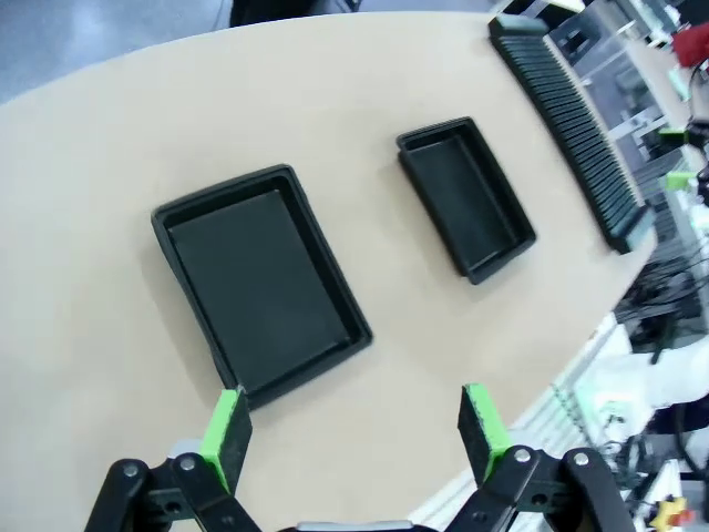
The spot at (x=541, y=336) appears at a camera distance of 50cm.
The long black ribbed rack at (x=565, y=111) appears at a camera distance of 63cm.
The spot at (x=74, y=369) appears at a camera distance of 27cm.
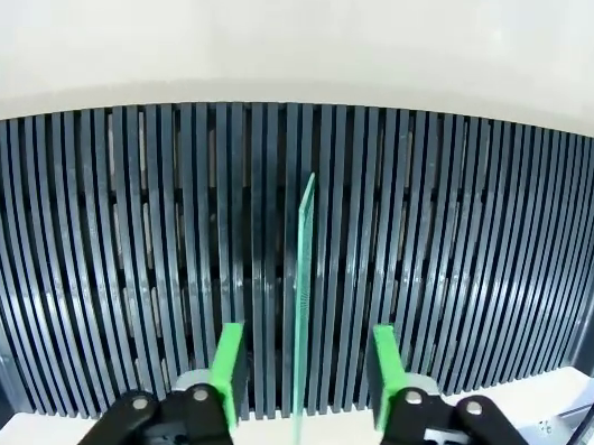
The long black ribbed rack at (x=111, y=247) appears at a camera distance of 18cm.
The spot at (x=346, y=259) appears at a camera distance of 20cm.
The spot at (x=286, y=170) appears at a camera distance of 18cm.
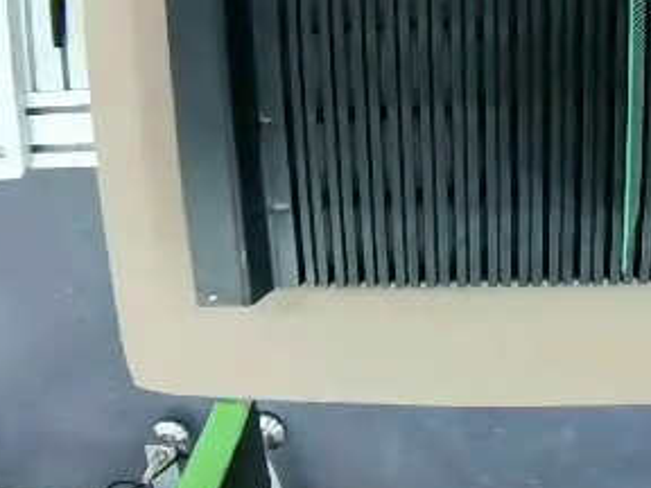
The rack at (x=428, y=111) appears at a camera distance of 38cm.
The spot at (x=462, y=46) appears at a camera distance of 37cm.
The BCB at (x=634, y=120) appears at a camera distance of 35cm.
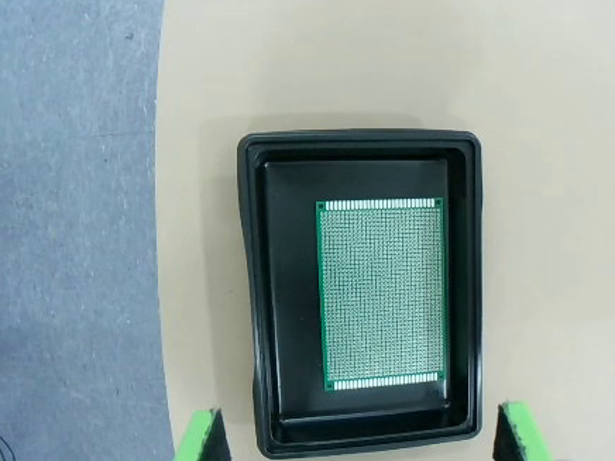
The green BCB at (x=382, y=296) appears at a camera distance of 31cm.
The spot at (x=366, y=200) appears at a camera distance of 31cm.
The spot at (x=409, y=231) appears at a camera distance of 31cm.
